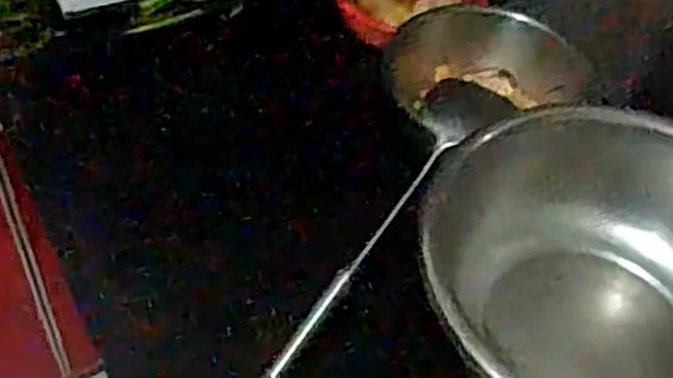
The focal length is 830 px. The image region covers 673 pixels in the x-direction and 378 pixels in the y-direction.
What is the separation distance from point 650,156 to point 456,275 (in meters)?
0.202

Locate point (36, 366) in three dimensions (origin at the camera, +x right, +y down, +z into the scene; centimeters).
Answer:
(-47.9, 28.3, 133.6)

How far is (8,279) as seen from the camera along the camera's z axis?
51.40 inches

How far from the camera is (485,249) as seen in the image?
727mm

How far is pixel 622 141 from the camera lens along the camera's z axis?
741 millimetres

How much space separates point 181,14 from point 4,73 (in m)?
0.194

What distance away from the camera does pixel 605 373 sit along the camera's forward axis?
2.492 feet

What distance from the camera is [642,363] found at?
0.737 m

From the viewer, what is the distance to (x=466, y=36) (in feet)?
2.874

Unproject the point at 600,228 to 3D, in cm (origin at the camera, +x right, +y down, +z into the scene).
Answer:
(24.6, 3.7, 77.1)

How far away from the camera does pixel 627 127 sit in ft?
2.387

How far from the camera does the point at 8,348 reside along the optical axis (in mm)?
1318

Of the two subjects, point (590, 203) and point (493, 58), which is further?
point (493, 58)

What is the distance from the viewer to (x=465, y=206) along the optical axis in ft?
2.353

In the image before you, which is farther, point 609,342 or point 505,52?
point 505,52

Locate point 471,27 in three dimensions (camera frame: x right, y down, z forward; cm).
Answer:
(14.3, -17.0, 87.3)

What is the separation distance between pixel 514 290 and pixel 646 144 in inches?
6.81

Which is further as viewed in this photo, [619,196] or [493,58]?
[493,58]

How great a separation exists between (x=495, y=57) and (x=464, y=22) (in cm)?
5.0

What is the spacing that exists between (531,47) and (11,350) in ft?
3.076

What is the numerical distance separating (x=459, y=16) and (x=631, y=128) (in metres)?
0.230
